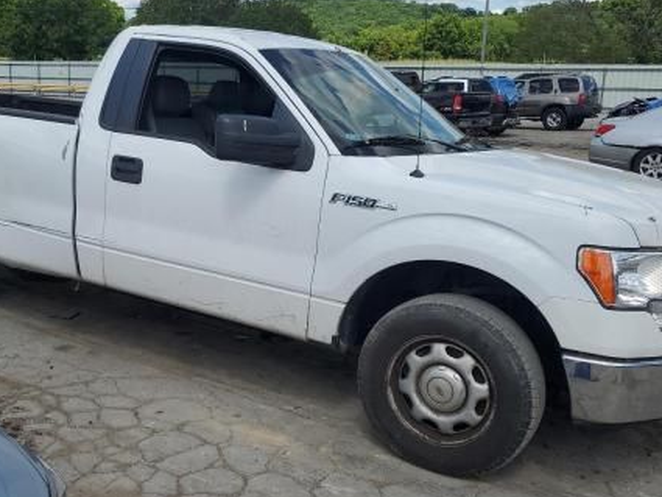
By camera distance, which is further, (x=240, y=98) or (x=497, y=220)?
(x=240, y=98)

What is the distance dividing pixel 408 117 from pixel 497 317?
1.43m

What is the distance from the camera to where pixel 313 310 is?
4159mm

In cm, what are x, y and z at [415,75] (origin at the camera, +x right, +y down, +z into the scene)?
(121, -249, 1261)

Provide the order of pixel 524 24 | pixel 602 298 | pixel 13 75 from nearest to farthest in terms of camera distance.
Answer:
pixel 602 298 < pixel 13 75 < pixel 524 24

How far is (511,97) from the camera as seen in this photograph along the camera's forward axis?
3212 centimetres

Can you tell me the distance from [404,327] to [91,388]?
1.86 meters

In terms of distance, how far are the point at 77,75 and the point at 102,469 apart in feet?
155

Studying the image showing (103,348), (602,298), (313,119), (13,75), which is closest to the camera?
(602,298)

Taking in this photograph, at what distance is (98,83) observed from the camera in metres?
4.83

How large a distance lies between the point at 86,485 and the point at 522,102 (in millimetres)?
28112

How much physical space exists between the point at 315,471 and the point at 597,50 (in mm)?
73028

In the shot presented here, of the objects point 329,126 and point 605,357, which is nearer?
point 605,357

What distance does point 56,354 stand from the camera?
16.9 feet

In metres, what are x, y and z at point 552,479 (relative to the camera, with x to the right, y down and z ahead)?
(0.99, 1.04, 4.00)

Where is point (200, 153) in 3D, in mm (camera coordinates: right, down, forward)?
(-671, -488, 4409)

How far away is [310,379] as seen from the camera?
501 cm

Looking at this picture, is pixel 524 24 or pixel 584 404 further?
pixel 524 24

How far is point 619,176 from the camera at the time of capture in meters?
4.47

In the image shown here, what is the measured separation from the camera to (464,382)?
3767 millimetres

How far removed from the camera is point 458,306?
376 centimetres

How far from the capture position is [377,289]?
4201 mm

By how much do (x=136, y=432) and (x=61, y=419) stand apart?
16.2 inches
